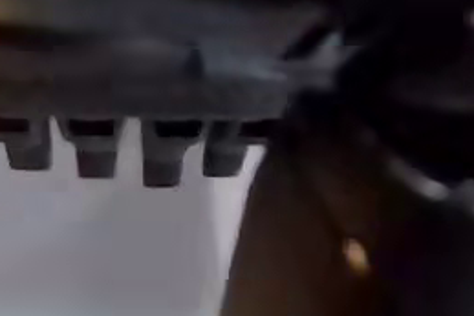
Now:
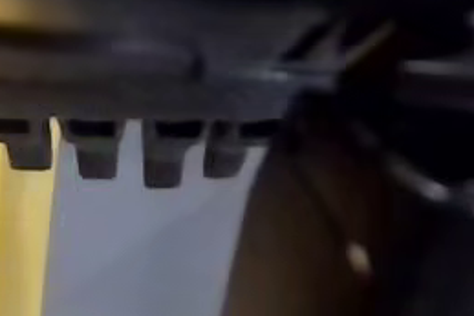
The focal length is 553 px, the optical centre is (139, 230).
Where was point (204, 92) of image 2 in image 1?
on the gripper
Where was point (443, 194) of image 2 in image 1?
on the gripper
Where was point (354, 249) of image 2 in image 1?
on the gripper
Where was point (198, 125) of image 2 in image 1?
on the gripper
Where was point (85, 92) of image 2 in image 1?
on the gripper
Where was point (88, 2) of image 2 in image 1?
on the gripper
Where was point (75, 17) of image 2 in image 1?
on the gripper
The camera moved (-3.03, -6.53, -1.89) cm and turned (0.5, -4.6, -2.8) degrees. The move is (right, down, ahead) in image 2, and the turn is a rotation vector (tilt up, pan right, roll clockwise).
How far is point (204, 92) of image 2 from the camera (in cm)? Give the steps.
Same point in image 1: it moves with the camera, so can't triangulate
Depth ≈ 6.1 cm
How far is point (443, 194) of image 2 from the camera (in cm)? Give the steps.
Same point in image 1: it moves with the camera, so can't triangulate
Depth ≈ 4.2 cm
